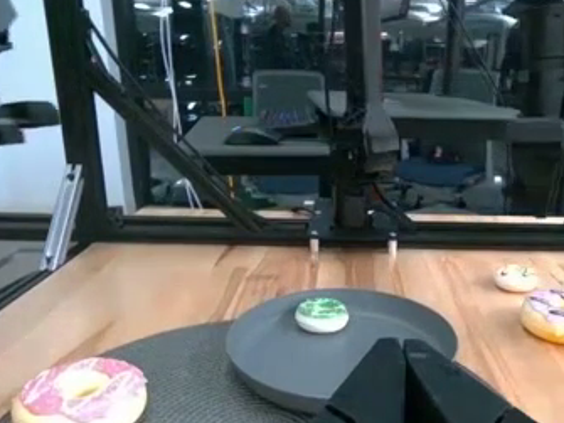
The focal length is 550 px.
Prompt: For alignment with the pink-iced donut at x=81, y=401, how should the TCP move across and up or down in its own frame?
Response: 18.9 centimeters to the left / 15.3 centimeters down

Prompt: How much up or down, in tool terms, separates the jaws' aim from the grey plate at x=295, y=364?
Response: 17.8 centimeters down

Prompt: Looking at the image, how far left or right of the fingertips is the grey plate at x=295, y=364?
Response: 5.8 centimeters to the left

